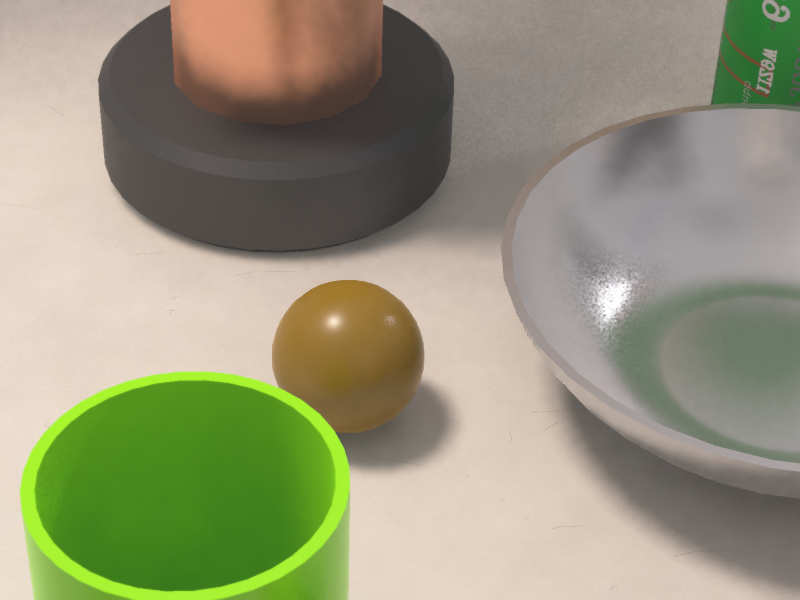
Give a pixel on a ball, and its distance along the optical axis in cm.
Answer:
(349, 354), 50.8 cm

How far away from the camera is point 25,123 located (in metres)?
0.653

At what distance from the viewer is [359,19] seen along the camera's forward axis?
1.921 ft

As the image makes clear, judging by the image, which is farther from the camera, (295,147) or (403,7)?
(403,7)

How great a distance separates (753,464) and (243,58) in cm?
20.9

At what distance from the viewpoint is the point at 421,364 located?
523 mm

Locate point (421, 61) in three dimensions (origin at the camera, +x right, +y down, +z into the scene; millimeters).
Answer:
(7, -79, 625)

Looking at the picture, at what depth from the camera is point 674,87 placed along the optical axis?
0.682 metres

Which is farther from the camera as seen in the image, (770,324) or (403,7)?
(403,7)

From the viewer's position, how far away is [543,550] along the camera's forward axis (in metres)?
0.503

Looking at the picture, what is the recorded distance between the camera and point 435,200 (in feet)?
2.048

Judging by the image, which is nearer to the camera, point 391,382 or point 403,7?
point 391,382

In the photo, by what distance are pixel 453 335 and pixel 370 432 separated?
5.0 cm

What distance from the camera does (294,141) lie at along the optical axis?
0.587 meters

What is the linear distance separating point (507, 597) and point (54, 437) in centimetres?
14.2

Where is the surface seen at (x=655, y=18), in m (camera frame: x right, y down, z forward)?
(0.097, -0.107, 0.719)

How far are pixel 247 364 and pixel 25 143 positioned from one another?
0.457 feet

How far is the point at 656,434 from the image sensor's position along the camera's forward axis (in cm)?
47.9
